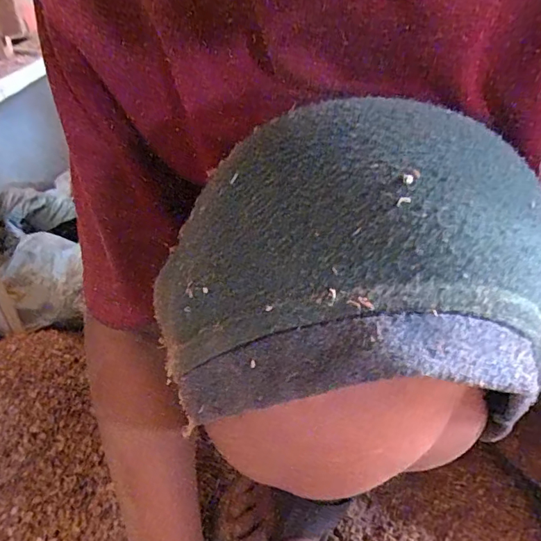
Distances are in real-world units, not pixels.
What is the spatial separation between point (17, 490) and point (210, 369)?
401 mm

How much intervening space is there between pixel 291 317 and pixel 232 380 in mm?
23

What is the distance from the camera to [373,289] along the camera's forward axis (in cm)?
10.7

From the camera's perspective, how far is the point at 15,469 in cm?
40.0

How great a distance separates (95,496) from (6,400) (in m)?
0.126

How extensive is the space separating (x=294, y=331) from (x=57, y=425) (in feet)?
1.338

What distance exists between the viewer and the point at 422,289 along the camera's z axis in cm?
10.6

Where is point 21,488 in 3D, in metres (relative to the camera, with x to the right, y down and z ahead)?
(-0.237, 0.210, 0.398)

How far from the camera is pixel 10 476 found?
397 mm

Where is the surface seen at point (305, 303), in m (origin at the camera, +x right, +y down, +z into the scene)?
(0.007, 0.009, 0.110)

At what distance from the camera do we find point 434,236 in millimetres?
108

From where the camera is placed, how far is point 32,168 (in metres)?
0.915

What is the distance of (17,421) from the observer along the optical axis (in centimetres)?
40.6

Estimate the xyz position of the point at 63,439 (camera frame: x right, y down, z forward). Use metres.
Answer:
(-0.205, 0.170, 0.424)

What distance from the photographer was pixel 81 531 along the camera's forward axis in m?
0.393

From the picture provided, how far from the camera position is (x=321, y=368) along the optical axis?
0.102 meters
